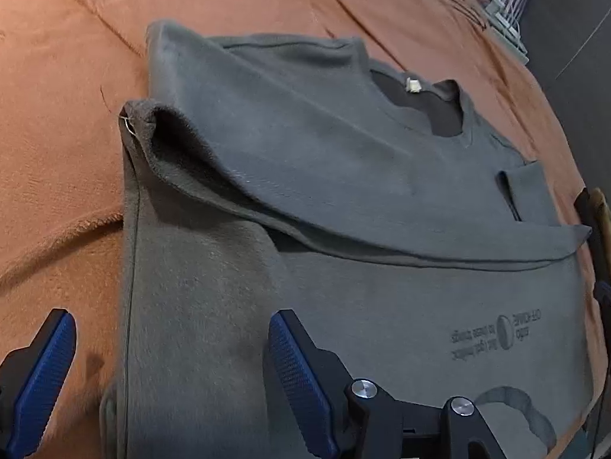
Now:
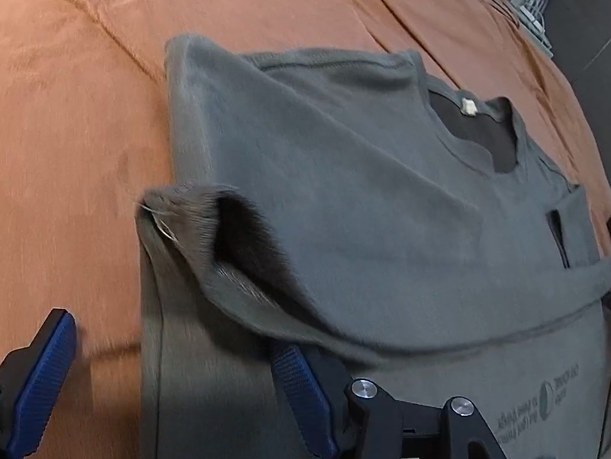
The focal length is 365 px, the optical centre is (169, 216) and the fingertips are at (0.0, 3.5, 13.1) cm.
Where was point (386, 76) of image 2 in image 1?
[327, 55]
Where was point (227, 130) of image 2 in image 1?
[189, 81]
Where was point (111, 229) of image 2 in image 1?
[104, 151]
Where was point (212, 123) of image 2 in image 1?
[178, 75]
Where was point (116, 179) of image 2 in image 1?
[109, 118]
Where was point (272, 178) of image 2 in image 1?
[224, 115]
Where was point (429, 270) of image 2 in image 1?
[360, 191]
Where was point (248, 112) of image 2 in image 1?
[207, 72]
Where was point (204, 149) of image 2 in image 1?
[173, 92]
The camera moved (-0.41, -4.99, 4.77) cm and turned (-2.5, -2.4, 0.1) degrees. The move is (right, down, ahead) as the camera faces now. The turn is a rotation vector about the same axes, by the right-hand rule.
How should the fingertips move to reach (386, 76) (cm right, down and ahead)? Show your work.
Same point in image 1: (327, 55)
Lens distortion: too large to triangulate
Estimated depth ≈ 20.0 cm
Right of the camera ≈ 14.5 cm
Down from the camera ≈ -9.4 cm
From the fingertips = (right, down, depth) − fingertips = (14.5, -9.4, 20.0) − (0.0, 3.5, 13.1) = (14.5, -12.9, 6.9) cm
Between the fingers? no
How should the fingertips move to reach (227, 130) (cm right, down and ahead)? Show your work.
Same point in image 1: (189, 81)
Lens distortion: too large to triangulate
Estimated depth ≈ 15.1 cm
Right of the camera = (x − centre x) × depth ÷ focal length = (227 − 169) × 15.1 ÷ 365 = 2.4 cm
Down from the camera = (y − centre y) × depth ÷ focal length = (130 − 216) × 15.1 ÷ 365 = -3.6 cm
From the fingertips = (right, down, depth) − fingertips = (2.4, -3.6, 15.1) − (0.0, 3.5, 13.1) = (2.4, -7.1, 2.0) cm
Between the fingers? no
